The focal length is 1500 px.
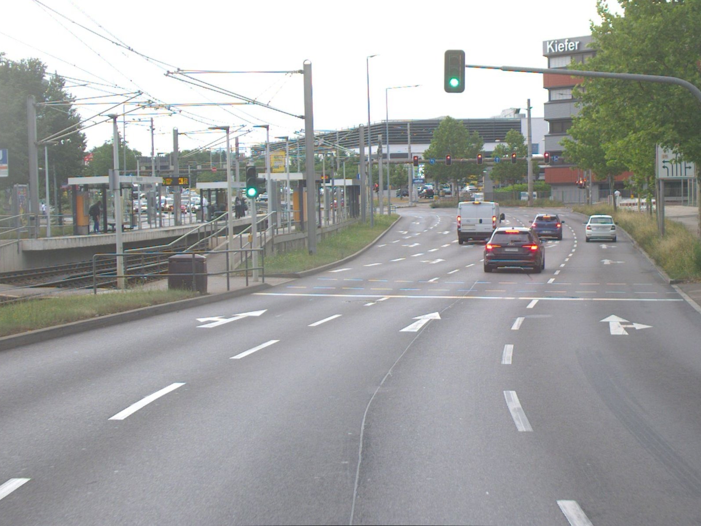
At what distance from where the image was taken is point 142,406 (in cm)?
1326

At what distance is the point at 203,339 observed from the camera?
69.2ft

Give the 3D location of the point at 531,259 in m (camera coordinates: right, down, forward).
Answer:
(5.50, -0.10, 45.66)

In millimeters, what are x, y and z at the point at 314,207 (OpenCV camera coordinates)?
(-1606, -2481, 67613)

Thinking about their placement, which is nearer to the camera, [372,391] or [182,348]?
[372,391]

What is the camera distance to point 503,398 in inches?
557

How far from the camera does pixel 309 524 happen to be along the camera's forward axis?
317 inches

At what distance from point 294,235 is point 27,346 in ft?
129

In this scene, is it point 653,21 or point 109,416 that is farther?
point 653,21

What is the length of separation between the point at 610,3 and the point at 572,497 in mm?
40277

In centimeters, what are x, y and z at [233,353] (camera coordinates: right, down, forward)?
(-147, 113, 1891)

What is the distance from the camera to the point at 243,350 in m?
19.5

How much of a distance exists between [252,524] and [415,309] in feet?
69.7

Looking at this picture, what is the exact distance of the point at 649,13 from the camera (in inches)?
1966

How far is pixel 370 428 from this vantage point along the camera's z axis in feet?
39.2

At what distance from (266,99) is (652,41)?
51.7 feet

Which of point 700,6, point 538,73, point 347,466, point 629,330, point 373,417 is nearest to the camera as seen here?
point 347,466

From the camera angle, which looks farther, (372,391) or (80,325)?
(80,325)

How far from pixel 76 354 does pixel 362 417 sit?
7.09m

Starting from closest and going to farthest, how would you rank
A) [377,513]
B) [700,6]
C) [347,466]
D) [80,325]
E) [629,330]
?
1. [377,513]
2. [347,466]
3. [80,325]
4. [629,330]
5. [700,6]

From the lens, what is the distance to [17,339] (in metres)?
19.2

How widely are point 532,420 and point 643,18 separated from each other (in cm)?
3748

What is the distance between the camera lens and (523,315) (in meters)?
27.6
